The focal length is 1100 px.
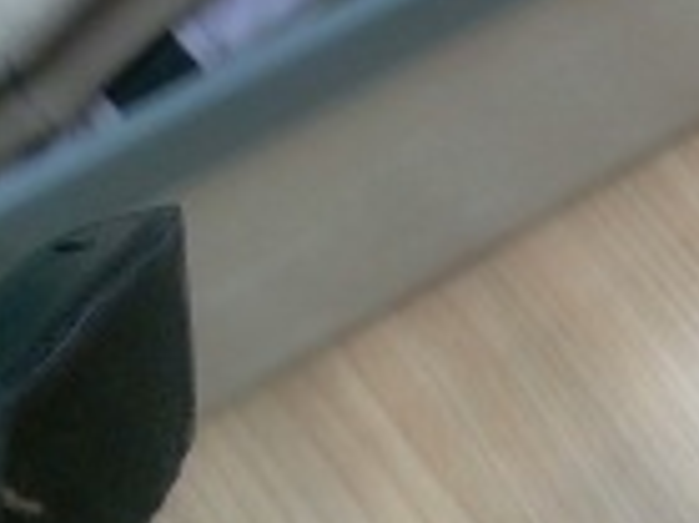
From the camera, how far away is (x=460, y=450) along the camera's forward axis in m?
0.21

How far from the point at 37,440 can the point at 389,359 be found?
0.519 feet

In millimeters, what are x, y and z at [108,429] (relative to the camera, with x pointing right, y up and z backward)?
(-17, -12, -83)

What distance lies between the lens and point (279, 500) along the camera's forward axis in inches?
8.58

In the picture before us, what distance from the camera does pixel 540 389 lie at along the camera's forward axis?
0.21 m

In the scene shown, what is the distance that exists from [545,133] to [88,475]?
14.5 centimetres

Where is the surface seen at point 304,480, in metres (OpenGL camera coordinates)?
(-0.008, -0.043, -0.219)

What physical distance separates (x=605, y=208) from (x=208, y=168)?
10.3cm

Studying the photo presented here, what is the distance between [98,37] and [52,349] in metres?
0.13

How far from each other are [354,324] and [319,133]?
0.06 metres

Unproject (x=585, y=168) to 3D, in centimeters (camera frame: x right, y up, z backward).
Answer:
(5.0, 2.0, -22.6)

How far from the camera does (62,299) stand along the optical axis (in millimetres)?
82

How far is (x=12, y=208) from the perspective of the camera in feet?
0.51

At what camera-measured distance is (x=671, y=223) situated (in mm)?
228

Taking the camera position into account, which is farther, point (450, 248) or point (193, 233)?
point (450, 248)

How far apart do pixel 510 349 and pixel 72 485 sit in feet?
0.50

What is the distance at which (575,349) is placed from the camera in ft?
0.72

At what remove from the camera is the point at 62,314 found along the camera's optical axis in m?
0.08

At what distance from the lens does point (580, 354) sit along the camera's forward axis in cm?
21.7
